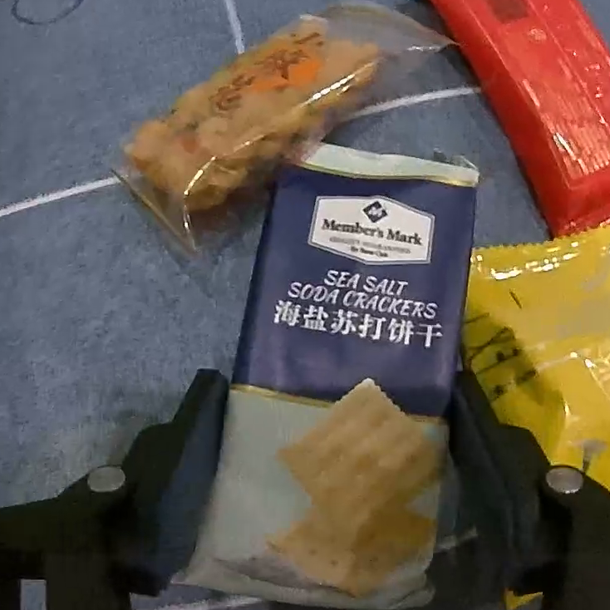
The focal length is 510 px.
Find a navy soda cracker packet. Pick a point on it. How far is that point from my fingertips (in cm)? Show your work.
Where the fingertips would meet: at (333, 376), depth ≈ 13.1 cm
Navy soda cracker packet: at (322, 508), depth ≈ 9.8 cm
Forward = object depth - fingertip depth = 9.8 - 13.1 = -3.3 cm
Right of the fingertips ≈ -0.2 cm
Down from the fingertips ≈ 2.1 cm
Total distance = √(forward² + right² + down²) = √((-3.3)² + (-0.2)² + 2.1²) = 3.9 cm
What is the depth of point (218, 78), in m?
0.136
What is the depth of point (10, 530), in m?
0.061
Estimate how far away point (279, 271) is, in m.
0.118
